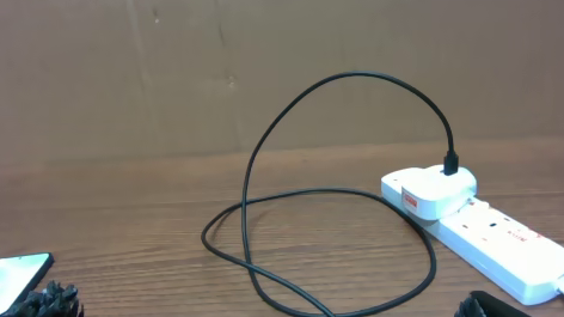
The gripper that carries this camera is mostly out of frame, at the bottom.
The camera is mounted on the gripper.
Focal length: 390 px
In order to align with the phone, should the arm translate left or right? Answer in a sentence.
The answer is left.
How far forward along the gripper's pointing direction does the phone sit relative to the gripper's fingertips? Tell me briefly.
Roughly 0.249 meters ahead of the tips.
